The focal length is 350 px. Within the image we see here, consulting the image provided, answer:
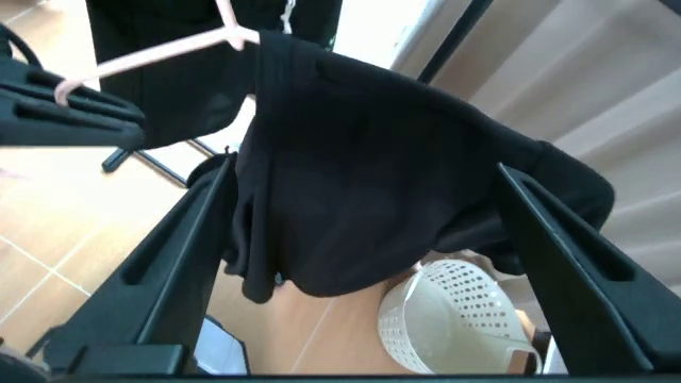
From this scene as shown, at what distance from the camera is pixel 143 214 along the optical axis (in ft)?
3.943

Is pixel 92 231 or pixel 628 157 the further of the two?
pixel 92 231

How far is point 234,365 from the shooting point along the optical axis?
905 millimetres

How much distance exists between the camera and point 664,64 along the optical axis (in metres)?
0.516

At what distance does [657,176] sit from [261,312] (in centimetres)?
112.7

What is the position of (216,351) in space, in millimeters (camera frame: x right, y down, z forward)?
(-320, 428, 908)

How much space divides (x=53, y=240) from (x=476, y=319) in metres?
1.469

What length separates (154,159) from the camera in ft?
4.228

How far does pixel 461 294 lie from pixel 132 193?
4.156ft

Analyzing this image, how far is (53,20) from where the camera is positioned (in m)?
1.398

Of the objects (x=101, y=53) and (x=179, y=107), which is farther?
(x=179, y=107)

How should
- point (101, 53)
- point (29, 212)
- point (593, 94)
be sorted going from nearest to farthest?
point (101, 53)
point (593, 94)
point (29, 212)

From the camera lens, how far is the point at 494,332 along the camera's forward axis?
1175 mm

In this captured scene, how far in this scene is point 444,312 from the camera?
1.369 m

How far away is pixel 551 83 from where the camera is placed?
645mm

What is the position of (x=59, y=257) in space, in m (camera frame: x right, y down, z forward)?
(-0.883, 0.213, 1.078)

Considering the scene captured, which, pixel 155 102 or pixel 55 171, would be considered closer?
pixel 155 102

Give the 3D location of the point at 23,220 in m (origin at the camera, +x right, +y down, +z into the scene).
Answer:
(-1.003, 0.095, 1.087)

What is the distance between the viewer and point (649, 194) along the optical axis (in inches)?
26.19

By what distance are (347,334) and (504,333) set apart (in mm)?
538

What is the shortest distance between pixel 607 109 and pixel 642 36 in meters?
0.126

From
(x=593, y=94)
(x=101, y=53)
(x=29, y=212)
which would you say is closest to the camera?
(x=101, y=53)

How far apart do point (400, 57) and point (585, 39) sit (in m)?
0.351
